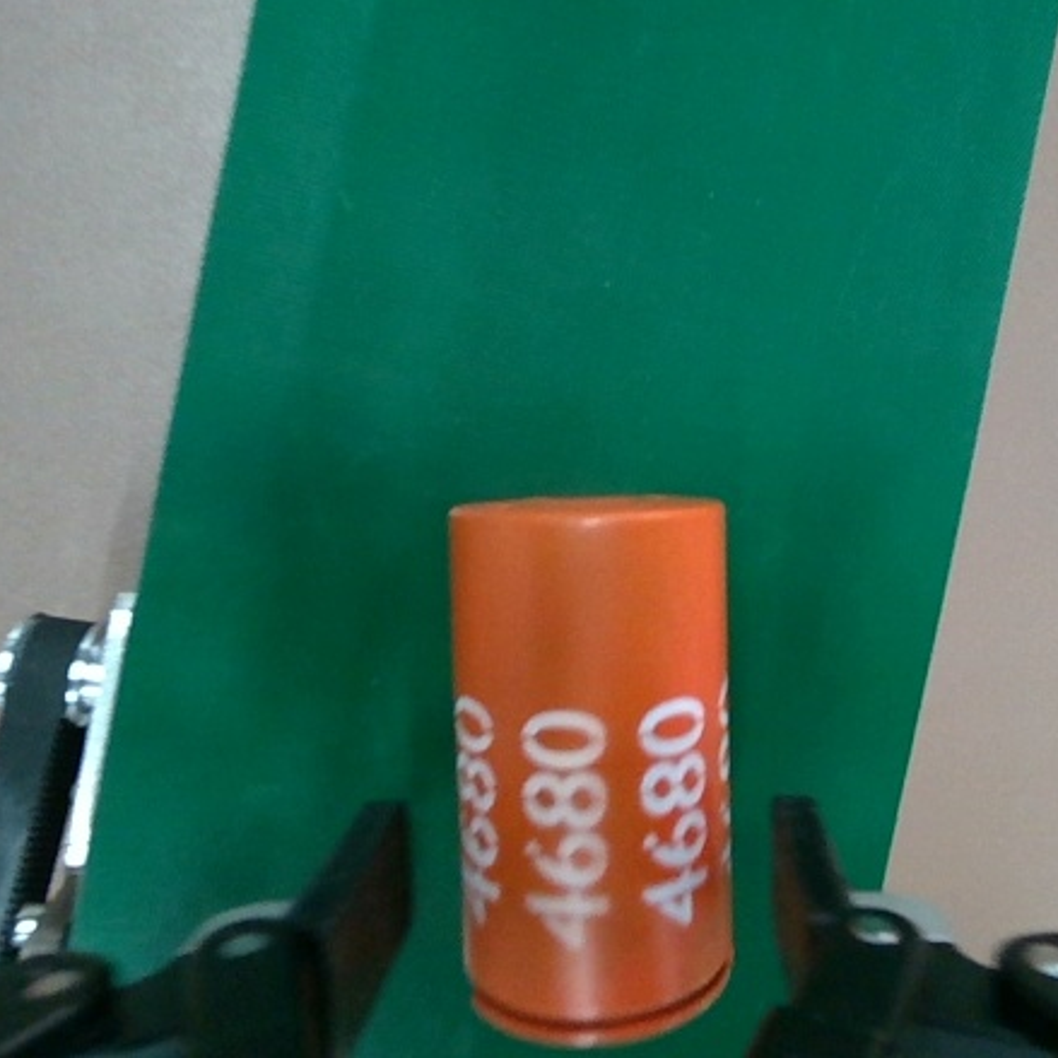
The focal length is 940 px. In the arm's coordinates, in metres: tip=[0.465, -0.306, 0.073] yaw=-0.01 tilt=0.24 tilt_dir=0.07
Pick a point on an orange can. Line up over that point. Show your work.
Orange can: pixel (594, 772)
Spot straight below the gripper: (592, 843)
Offset right in the picture ≈ -0.006 m
Offset up in the picture ≈ 0.027 m
Picture right, in the arm's axes = (cos(yaw), sin(yaw)) = (cos(-0.01), sin(-0.01)) = (1.000, -0.010)
Picture up, in the arm's axes = (-sin(yaw), cos(yaw)) = (0.010, 1.000)
Move = offset right × picture right + offset up × picture up = -0.006 × (1.000, -0.010) + 0.027 × (0.010, 1.000) = (-0.006, 0.027) m
Target = tip + move = (0.465, -0.306) + (-0.006, 0.027) = (0.459, -0.279) m
Length of the move = √((-0.006)² + 0.027²) = 0.028 m
Lined up before the move (within 0.02 m)? 0.028 ≥ 0.02, so no
